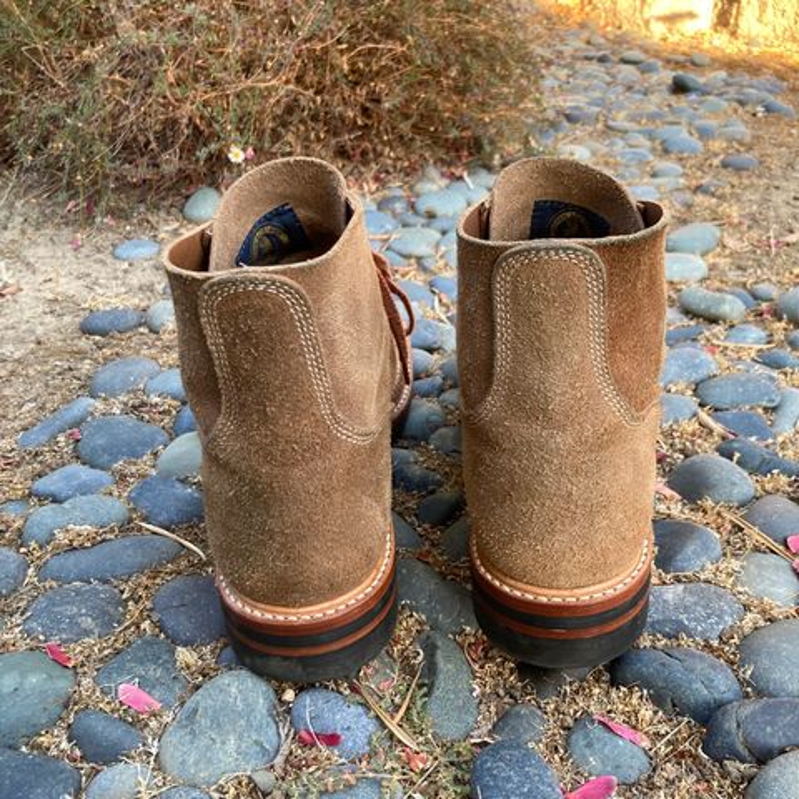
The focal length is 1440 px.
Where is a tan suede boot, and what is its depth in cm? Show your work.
Pixel: (297, 418)
Endpoints: (277, 163), (312, 678)
Apparent size = √((312 - 277)² + (678 - 163)²) = 516 px
Actual size ≈ 21.4 cm
Distance = focal length · actual size / apparent size = 1440 · 21.4 / 516 = 59.7 cm
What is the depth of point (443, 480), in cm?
76.3
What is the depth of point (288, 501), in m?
0.589
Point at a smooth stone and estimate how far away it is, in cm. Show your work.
Pixel: (110, 560)
Endpoints: (39, 573), (180, 546)
Apparent size = √((180 - 39)² + (573 - 546)²) = 144 px
Actual size ≈ 7.1 cm
Distance = focal length · actual size / apparent size = 1440 · 7.1 / 144 = 71.0 cm
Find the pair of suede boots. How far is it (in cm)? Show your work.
Pixel: (352, 388)
Endpoints: (192, 403), (656, 418)
Apparent size = √((656 - 192)² + (418 - 403)²) = 464 px
Actual size ≈ 19.3 cm
Distance = focal length · actual size / apparent size = 1440 · 19.3 / 464 = 59.9 cm
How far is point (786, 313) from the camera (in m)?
0.949
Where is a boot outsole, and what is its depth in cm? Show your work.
Pixel: (561, 623)
Endpoints: (478, 621), (645, 625)
Apparent size = √((645 - 478)² + (625 - 621)²) = 167 px
Actual size ≈ 7.0 cm
Distance = focal length · actual size / apparent size = 1440 · 7.0 / 167 = 60.4 cm
